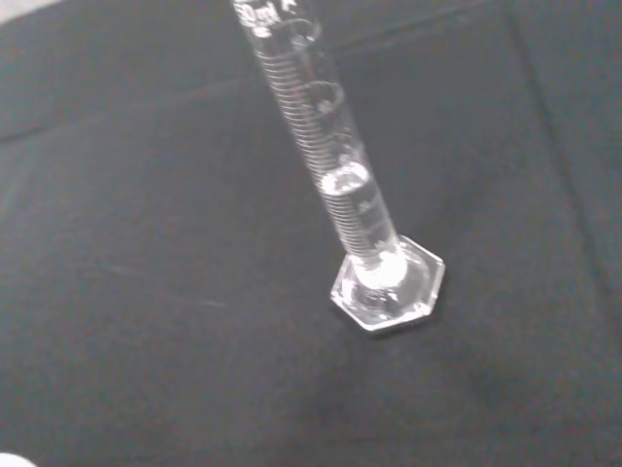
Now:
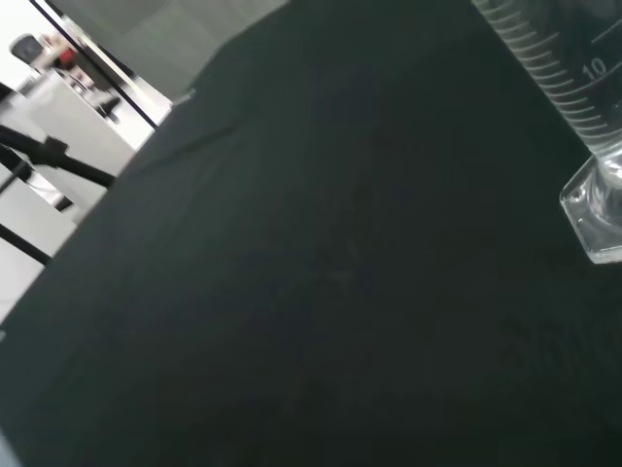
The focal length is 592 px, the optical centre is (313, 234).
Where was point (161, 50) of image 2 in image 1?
out of view
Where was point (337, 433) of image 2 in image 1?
[233, 445]
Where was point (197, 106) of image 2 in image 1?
out of view
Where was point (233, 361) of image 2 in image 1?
[106, 386]
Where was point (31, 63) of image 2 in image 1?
out of view
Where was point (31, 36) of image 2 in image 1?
out of view
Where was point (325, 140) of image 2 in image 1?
[168, 164]
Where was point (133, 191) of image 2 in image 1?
out of view
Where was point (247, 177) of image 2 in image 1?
[79, 192]
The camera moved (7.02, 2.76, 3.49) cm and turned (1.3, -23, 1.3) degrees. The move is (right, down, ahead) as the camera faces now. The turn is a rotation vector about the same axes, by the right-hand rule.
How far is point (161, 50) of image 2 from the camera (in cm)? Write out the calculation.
Match in image 1: out of view, so can't triangulate
Estimated depth ≈ 179.3 cm
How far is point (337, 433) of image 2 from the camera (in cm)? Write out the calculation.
Match in image 1: (233, 445)
Lens distortion: small
With the camera's turn undone = (233, 445) rotated by (-1.3, 23, -1.3) degrees = (481, 466)
Disparity in x = 481 − 337 = 144 px
Pixels from centre = 481 − 313 = 168 px
Depth = (focal length × move right − pixels from centre × move ahead) ÷ disparity = (592 × 7.02 − 168 × 3.49) ÷ 144 = (4155.84 − 586.32) ÷ 144 = 3569.52 ÷ 144 = 24.8 cm
